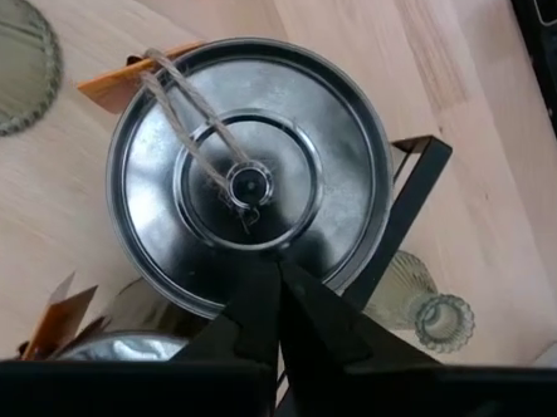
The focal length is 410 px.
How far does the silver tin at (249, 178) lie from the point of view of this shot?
0.112 m
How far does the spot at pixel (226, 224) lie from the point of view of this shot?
0.114 m
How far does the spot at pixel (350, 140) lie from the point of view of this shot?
0.120 m
